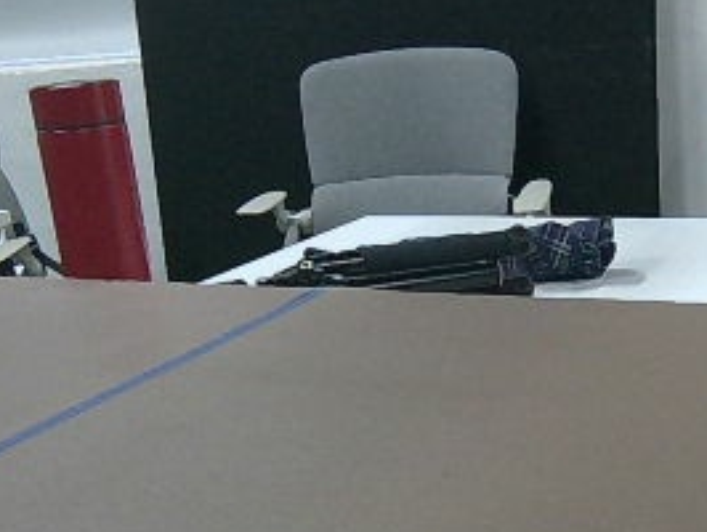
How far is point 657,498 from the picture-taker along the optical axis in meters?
0.416

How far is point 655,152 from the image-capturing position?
2417 mm

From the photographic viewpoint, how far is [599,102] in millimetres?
2436

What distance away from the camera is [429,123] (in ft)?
8.146

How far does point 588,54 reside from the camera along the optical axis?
7.961 ft

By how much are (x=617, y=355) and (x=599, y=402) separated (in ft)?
0.208

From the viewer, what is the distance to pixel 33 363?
2.222ft

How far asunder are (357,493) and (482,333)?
199 millimetres

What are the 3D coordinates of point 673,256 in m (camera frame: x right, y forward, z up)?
(0.311, 1.187, 0.010)

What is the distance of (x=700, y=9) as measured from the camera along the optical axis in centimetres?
243.4

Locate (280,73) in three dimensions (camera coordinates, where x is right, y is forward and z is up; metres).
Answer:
(-0.150, 2.713, 0.404)

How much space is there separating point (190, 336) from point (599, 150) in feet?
6.155

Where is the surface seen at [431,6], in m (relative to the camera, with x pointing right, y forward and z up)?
(0.160, 2.535, 0.514)

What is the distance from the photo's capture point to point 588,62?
2430mm

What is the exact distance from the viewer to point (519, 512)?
1.378 ft
